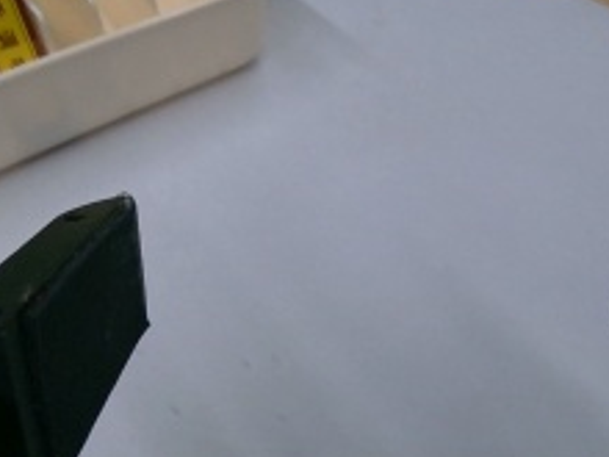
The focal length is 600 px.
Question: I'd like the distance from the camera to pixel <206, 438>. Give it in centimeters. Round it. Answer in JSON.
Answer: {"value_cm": 19}

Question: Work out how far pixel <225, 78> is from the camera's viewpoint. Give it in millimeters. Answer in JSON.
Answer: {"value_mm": 305}

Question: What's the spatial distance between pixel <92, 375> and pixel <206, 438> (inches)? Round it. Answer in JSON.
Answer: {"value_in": 5}

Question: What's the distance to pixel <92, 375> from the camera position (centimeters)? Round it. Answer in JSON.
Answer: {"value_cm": 8}

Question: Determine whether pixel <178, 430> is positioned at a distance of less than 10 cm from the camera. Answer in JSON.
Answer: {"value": false}

